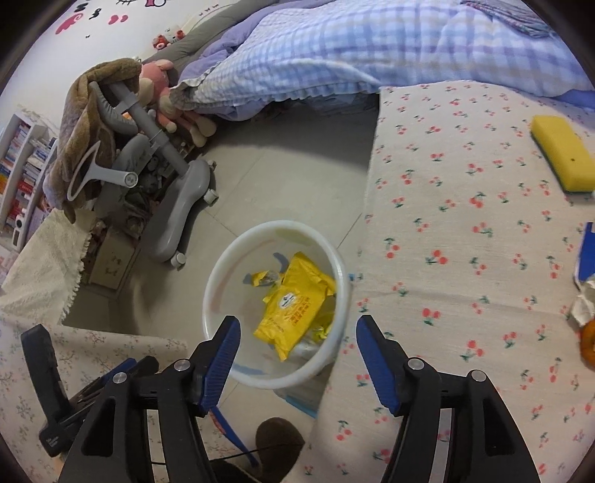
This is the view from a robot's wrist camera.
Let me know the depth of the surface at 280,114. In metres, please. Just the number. 0.999
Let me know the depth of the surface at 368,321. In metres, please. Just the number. 0.105
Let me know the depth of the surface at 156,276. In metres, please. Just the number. 1.026
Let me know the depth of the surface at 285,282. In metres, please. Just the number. 0.296
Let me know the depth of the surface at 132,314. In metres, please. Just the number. 1.068
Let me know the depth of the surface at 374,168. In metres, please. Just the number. 0.224
